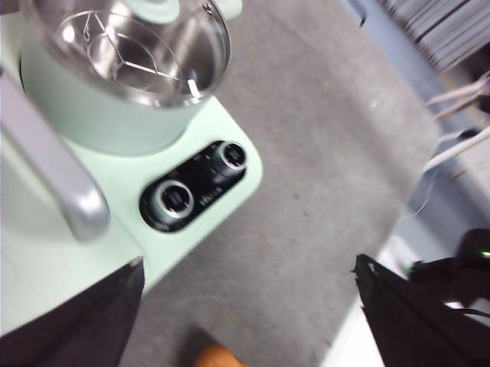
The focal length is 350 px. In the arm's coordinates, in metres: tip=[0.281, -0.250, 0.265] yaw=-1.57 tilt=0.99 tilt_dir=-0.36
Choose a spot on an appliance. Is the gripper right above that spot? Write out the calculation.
Appliance: pixel (147, 164)
Spot straight below the gripper: (123, 344)
Offset right in the image ≈ -0.018 m (measured in the arm's xy plane; from this camera angle, the point appears right of the landing spot)
Offset up in the image ≈ 0.143 m
Image right, in the arm's axes = (cos(yaw), sin(yaw)) = (cos(-1.57), sin(-1.57)) = (0.001, -1.000)
Image up, in the arm's axes = (-sin(yaw), cos(yaw)) = (1.000, 0.001)
Move = offset right * image right + offset up * image up = -0.018 * (0.001, -1.000) + 0.143 * (1.000, 0.001) = (0.143, 0.018) m
New position = tip + move = (0.281, -0.250) + (0.143, 0.018) = (0.424, -0.232) m
Distance to move = sqrt(0.143^2 + 0.018^2) = 0.144 m
Lined up (within 0.02 m)? 0.144 >= 0.02, so no
